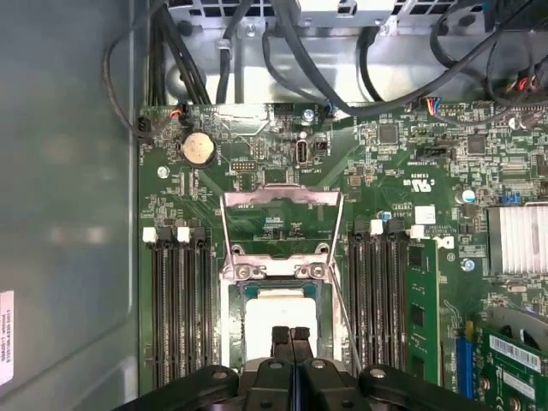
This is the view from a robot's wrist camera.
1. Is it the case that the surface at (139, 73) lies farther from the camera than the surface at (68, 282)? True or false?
True.
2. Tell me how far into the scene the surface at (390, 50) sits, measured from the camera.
9.3 inches.
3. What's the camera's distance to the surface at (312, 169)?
8.6 inches.
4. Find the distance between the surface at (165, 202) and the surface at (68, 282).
3.3 inches.
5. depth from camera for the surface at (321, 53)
9.3 inches.
